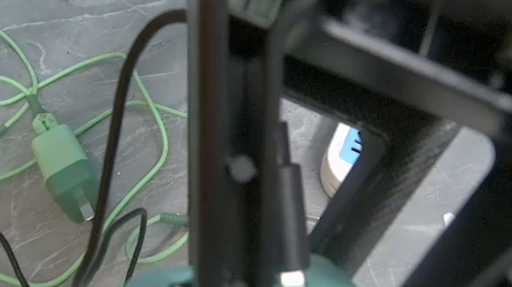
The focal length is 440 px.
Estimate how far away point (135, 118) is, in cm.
33.1
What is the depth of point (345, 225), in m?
0.096
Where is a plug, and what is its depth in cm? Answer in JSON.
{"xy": [72, 180], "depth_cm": 26.0}
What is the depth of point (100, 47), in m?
0.367
